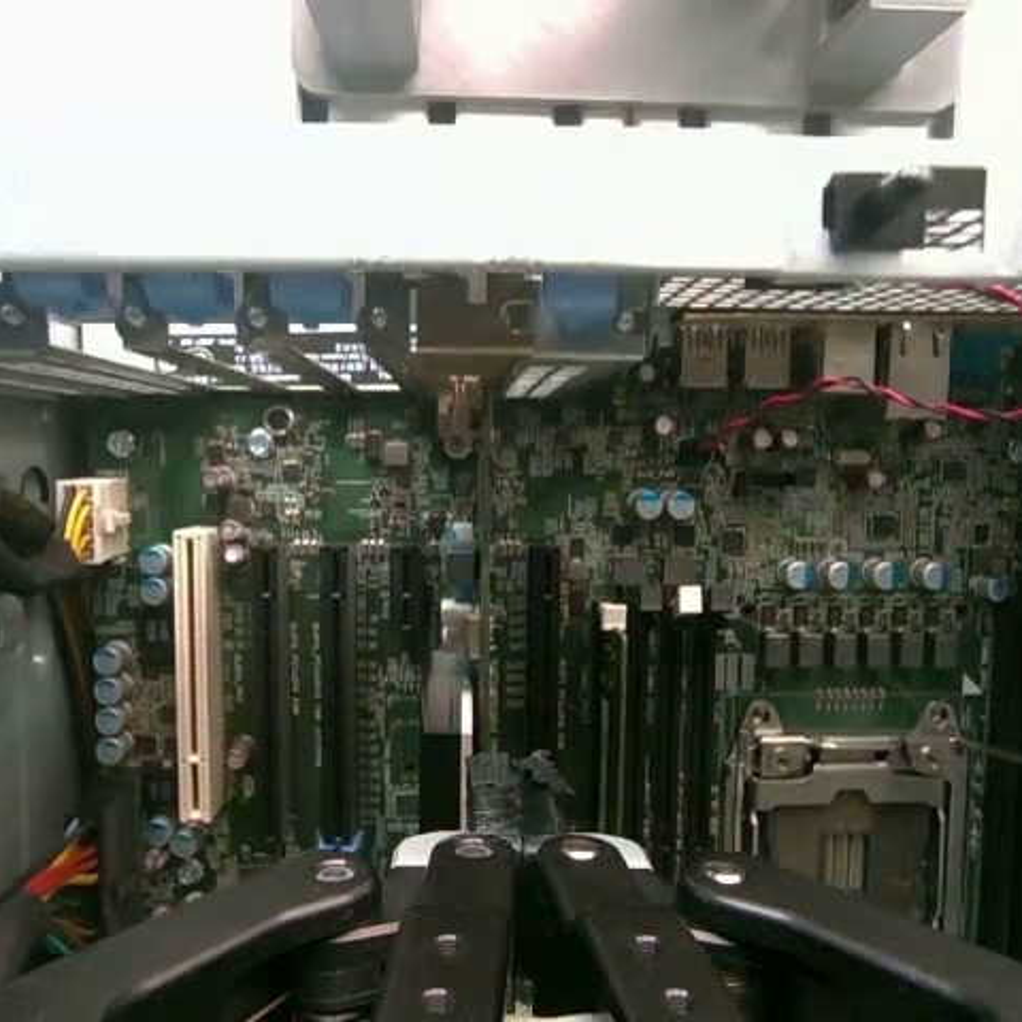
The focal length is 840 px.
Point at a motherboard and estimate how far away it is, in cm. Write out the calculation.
Position in the image: (707, 601)
Edges: (97, 603), (993, 629)
Size in pixels = √((993 - 97)² + (629 - 603)²) = 896 px
True size ≈ 27.4 cm
Depth = focal length · true size / size in pixels = 840 · 27.4 / 896 = 25.7 cm
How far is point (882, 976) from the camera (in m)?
0.083
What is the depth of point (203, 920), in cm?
9.0
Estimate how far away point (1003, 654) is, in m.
0.257
